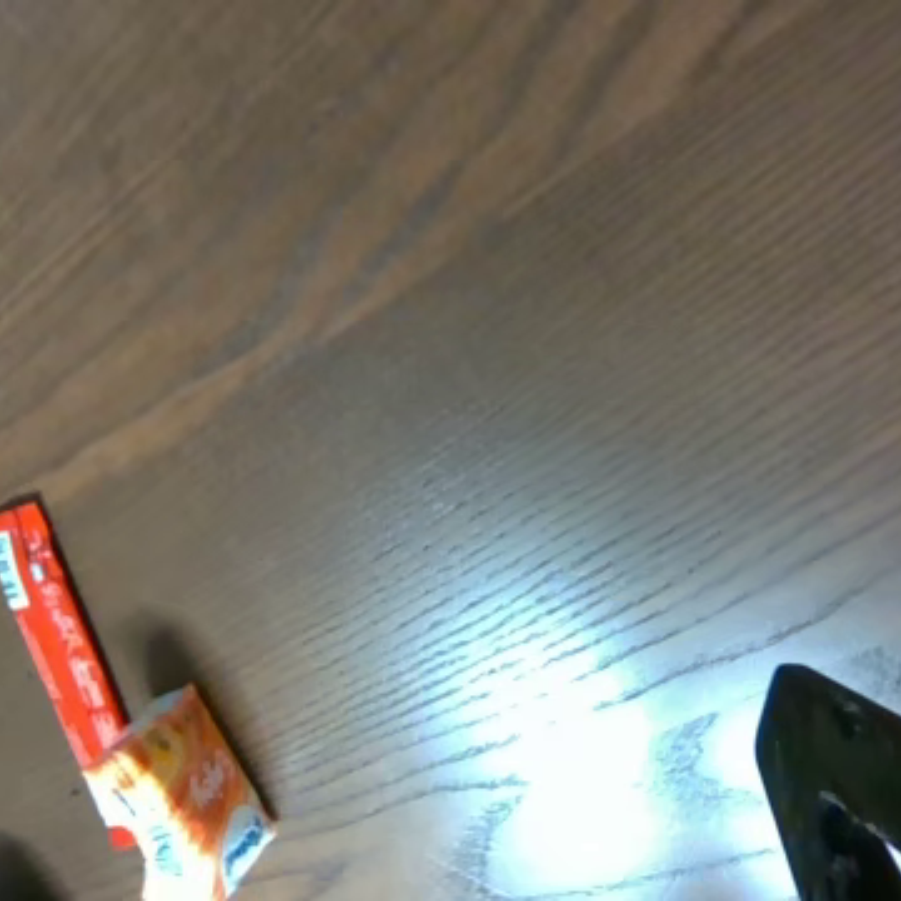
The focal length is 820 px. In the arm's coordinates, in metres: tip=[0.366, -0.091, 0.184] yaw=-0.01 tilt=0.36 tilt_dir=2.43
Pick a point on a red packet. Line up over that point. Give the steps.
Red packet: at (38, 589)
Where the gripper would land: (496, 442)
Gap right in the picture ≈ -0.184 m
Gap up in the picture ≈ -0.072 m
Picture right, in the arm's axes = (cos(yaw), sin(yaw)) = (cos(-0.01), sin(-0.01)) = (1.000, -0.010)
Picture up, in the arm's axes = (-sin(yaw), cos(yaw)) = (0.010, 1.000)
Move = gap right × picture right + gap up × picture up = -0.184 × (1.000, -0.010) + (-0.072) × (0.010, 1.000) = (-0.185, -0.070) m
Goal = tip + move = (0.366, -0.091) + (-0.185, -0.070) = (0.181, -0.161) m
Distance to move = √((-0.185)² + (-0.070)²) = 0.198 m
Lined up to begin with (within 0.02 m)? 0.198 ≥ 0.02, so no
